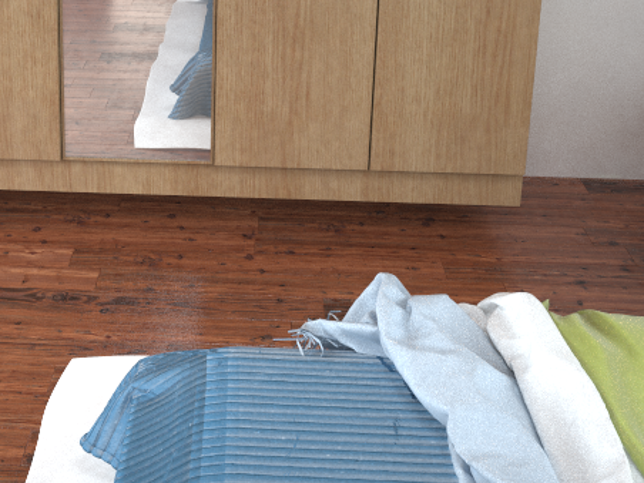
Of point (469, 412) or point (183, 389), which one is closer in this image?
point (469, 412)

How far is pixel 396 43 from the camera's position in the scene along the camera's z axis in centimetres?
342

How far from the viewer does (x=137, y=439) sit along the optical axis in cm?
226

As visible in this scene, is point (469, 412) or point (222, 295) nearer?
point (469, 412)

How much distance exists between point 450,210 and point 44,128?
128 cm

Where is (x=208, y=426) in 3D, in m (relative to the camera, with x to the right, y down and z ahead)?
(-0.20, 0.32, 2.18)

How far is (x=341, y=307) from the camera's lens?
3280 millimetres

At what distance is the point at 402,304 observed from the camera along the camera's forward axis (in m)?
2.45

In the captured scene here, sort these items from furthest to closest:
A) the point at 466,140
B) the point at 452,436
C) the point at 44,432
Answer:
the point at 466,140, the point at 44,432, the point at 452,436

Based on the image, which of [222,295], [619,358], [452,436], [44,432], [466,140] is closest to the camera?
[452,436]

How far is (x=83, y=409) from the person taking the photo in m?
2.72

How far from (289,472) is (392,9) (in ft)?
5.46

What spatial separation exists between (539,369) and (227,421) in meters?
0.55

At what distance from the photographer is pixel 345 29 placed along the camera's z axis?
3393mm

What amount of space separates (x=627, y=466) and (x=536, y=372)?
0.93ft

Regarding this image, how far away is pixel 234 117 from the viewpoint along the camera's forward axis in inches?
137

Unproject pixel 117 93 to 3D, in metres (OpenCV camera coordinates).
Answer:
(-0.57, -0.42, 3.45)

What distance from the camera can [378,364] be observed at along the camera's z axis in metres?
2.41

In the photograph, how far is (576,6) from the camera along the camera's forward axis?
4.00 metres

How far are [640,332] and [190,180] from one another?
1581 millimetres

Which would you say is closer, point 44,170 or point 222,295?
point 222,295

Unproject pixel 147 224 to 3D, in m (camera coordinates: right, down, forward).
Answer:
(-0.52, -0.05, 3.70)

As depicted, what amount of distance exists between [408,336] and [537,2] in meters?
1.38
